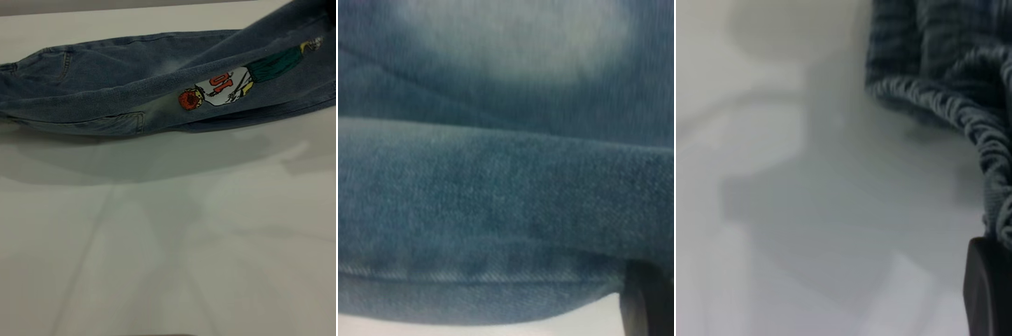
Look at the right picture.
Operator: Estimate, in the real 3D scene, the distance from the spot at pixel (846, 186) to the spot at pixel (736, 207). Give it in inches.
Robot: Measured in 3D, the distance from the spot at pixel (846, 186) to the spot at pixel (736, 207) is 2.0 in.
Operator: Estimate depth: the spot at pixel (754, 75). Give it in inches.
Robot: The camera is separated from the spot at pixel (754, 75) by 7.4 in.
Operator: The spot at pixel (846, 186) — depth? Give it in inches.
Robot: Measured from the camera, the spot at pixel (846, 186) is 7.8 in away.
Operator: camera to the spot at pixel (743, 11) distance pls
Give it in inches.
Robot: The estimated depth of the spot at pixel (743, 11) from the camera is 7.3 in.
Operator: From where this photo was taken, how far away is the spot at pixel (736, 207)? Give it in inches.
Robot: The camera is separated from the spot at pixel (736, 207) by 7.6 in.
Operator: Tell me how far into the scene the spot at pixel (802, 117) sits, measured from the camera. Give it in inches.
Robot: The spot at pixel (802, 117) is at a depth of 7.6 in.
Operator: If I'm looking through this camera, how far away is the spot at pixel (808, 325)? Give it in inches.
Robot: Judging by eye, the spot at pixel (808, 325) is 7.8 in from the camera.
